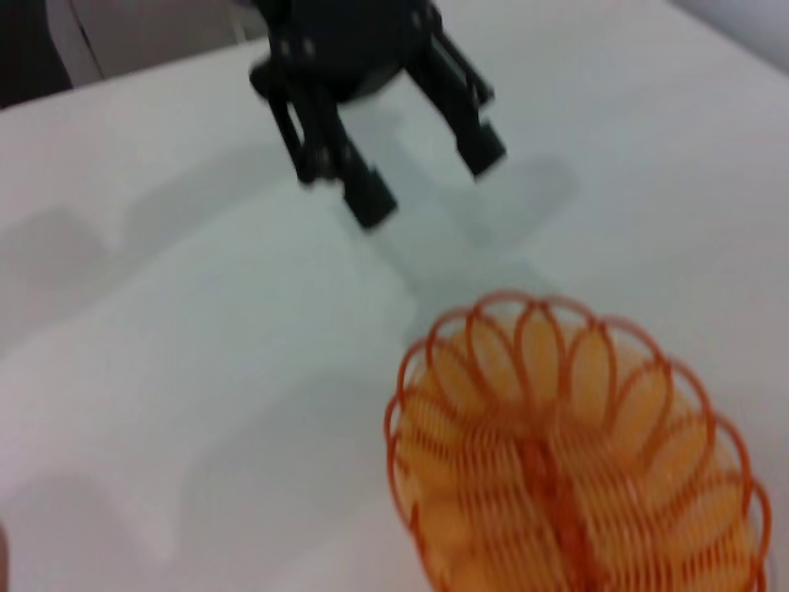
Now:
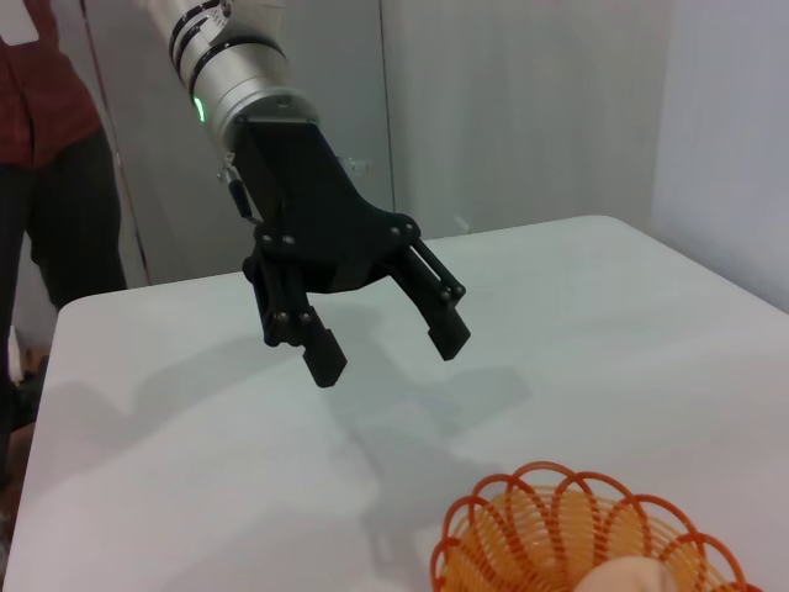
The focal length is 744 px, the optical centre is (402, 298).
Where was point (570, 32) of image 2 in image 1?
out of view
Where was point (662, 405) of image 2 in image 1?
[638, 200]
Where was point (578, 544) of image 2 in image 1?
[543, 375]
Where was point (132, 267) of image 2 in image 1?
[70, 47]
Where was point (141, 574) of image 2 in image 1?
[99, 427]
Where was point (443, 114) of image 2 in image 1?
out of view
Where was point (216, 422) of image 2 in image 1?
[162, 255]
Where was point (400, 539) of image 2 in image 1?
[362, 372]
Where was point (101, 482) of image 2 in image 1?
[47, 331]
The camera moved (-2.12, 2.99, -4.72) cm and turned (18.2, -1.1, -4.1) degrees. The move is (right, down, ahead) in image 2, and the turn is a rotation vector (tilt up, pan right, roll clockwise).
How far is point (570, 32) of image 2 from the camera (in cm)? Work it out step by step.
In image 1: out of view, so can't triangulate
Depth by eye ≈ 108.4 cm
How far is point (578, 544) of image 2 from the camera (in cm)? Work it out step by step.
In image 1: (543, 375)
Lens distortion: small
With the camera's turn undone = (543, 375) rotated by (-18.2, 1.1, 4.1) degrees = (556, 644)
Disparity in y = 644 - 544 = 100 px
Pixels from centre = 644 - 298 = 346 px
Depth = (focal length · move down - pixels from centre · move ahead) / disparity = (744 · 2.99 - 346 · (-4.72)) / 100 = (2224.56 - (-1633.12)) / 100 = 3857.68 / 100 = 38.6 cm
